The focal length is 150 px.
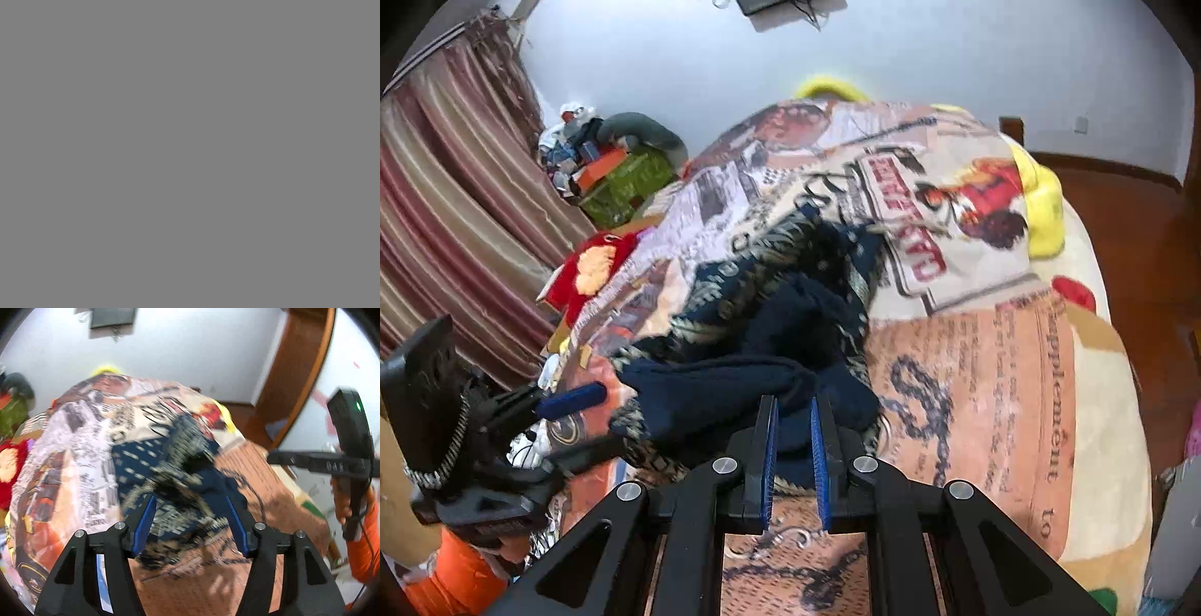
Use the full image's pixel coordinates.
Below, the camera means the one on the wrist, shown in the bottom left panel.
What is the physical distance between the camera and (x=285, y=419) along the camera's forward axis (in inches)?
64.03

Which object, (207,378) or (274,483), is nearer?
(274,483)

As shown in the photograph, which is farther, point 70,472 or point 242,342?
point 242,342

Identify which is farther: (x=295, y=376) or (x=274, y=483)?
(x=295, y=376)

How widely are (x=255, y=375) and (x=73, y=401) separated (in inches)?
89.42

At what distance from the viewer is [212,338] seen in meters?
1.172

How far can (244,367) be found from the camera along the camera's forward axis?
162.9cm

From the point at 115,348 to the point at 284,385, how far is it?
205.8cm

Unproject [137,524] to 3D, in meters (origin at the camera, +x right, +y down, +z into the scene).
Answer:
(-0.034, 0.040, 0.080)

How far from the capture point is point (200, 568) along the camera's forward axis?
19.5cm

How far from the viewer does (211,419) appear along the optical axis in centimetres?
53.0

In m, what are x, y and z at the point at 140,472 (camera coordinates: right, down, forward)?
(-0.099, 0.023, 0.277)

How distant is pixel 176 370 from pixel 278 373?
1428mm

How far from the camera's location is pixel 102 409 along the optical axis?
18.25 inches

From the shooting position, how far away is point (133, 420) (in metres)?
0.365

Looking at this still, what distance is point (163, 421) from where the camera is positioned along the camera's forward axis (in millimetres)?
384

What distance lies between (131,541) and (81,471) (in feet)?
1.115

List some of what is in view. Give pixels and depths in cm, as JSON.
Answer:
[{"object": "bed", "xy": [71, 502], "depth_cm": 24.8}]
